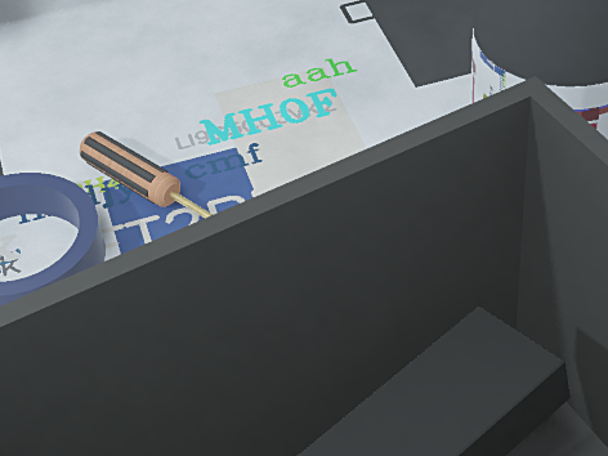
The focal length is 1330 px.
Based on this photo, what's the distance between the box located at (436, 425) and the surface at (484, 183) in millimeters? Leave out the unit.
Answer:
115
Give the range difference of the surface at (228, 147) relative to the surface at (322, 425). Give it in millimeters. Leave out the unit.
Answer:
173
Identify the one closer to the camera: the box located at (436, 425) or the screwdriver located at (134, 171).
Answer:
box
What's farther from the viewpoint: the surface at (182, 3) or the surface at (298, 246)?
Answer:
surface at (182, 3)
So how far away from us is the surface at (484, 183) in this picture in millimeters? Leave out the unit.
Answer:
591
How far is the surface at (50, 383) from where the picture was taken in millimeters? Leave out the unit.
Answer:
530
